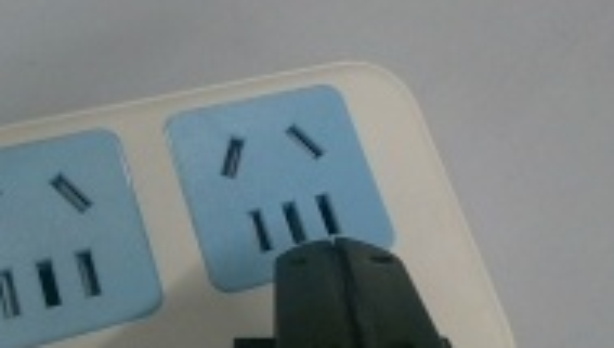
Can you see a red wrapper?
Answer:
no
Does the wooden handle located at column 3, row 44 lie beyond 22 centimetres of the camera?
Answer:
I don't see the wooden handle anywhere in the frame.
Guess how far the end socket located at column 284, row 183 is from the lens. Use a full sentence.
Answer:
The end socket located at column 284, row 183 appears at a camera distance of 12.5 centimetres.
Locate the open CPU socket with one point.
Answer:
I can't spot any open CPU socket.
